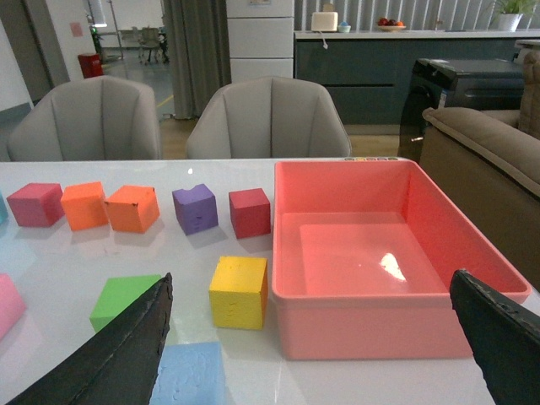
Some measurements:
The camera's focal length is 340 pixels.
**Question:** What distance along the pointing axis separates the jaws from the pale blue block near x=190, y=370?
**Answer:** 10 centimeters

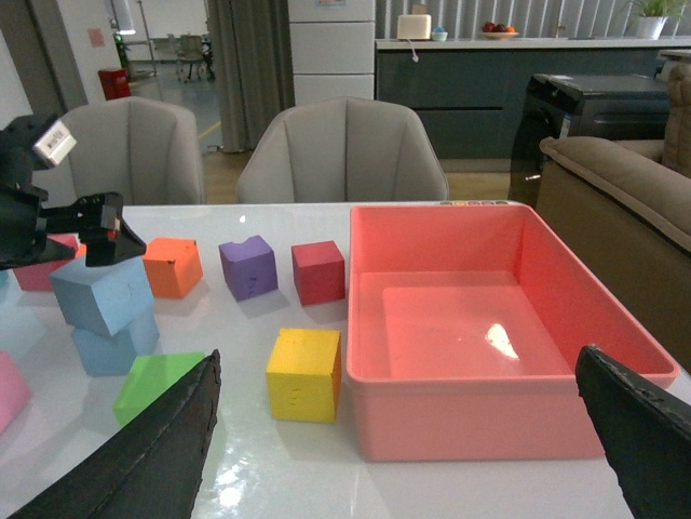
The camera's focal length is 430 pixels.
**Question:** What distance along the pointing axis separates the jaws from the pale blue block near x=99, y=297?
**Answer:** 25 centimeters

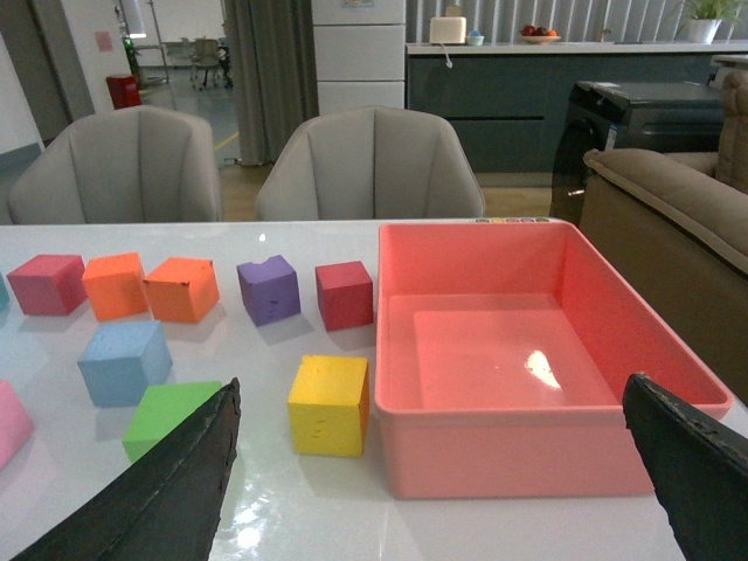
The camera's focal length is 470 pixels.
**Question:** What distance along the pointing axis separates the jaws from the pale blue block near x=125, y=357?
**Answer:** 27 centimeters

